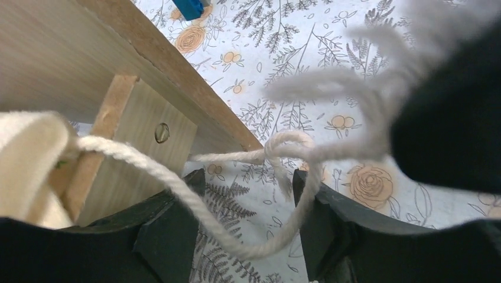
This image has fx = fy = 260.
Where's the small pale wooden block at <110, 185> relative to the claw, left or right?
Left.
